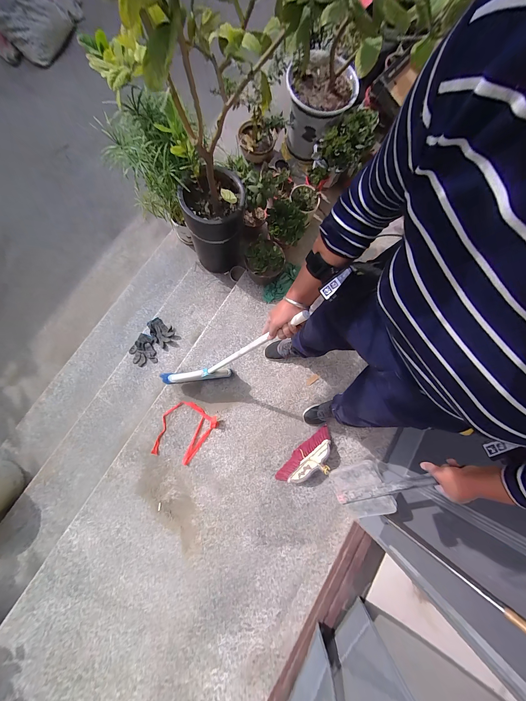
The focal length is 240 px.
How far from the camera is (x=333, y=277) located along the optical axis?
450 mm

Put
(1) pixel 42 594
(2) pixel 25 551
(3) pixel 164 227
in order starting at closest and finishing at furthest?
(1) pixel 42 594 < (2) pixel 25 551 < (3) pixel 164 227

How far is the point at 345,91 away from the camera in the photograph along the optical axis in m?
1.34

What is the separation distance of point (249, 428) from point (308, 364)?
1.515 ft

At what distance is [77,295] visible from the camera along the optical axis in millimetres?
1573

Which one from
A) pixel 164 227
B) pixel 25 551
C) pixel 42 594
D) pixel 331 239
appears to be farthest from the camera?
pixel 164 227

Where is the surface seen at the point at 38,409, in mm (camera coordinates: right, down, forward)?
(-1293, 338, 1388)

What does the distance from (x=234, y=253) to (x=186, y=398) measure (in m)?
0.91

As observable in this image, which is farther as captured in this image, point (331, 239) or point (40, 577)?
point (40, 577)

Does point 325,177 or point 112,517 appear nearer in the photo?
point 112,517

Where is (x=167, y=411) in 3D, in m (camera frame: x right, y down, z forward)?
(-0.475, 0.304, 1.197)

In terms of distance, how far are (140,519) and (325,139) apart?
213.5 centimetres

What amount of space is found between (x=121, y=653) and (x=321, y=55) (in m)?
3.15

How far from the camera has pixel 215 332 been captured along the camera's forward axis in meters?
1.28

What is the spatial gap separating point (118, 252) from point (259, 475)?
5.538 ft

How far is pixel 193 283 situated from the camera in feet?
4.80

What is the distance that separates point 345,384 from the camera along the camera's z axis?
1307mm

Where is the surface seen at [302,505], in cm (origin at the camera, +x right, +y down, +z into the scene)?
(20.0, 77.7, 120.6)

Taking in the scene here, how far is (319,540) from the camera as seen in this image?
1.20 meters

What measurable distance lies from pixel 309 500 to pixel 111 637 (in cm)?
104.5

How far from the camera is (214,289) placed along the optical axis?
1.46 meters

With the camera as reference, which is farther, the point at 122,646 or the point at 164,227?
the point at 164,227

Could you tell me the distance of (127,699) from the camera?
1.02 m
